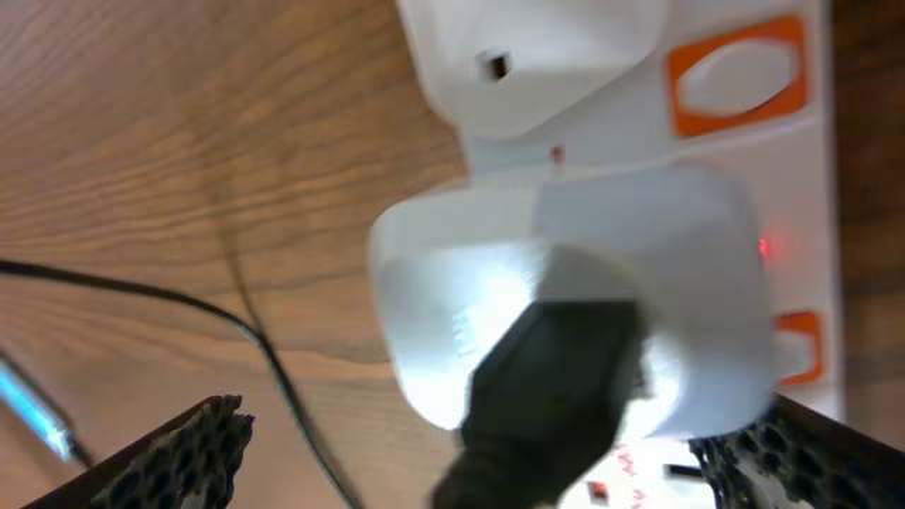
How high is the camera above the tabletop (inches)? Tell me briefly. It's 4.7 inches up.
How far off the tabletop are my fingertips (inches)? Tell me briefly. I'd estimate 2.2 inches.
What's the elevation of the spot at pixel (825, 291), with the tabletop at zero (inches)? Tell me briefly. Its height is 0.8 inches.
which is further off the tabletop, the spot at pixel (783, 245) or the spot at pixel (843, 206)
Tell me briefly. The spot at pixel (783, 245) is higher.
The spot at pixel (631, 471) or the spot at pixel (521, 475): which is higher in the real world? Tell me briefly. It's the spot at pixel (521, 475).
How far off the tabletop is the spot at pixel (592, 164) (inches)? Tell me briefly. Its height is 1.0 inches.
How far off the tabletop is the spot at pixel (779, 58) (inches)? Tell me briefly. It's 0.9 inches up.
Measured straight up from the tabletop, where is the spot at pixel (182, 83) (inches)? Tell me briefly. Its height is 0.0 inches.
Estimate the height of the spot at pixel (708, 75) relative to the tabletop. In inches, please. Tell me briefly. Its height is 1.0 inches.
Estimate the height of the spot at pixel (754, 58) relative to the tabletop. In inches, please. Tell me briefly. It's 0.9 inches up.
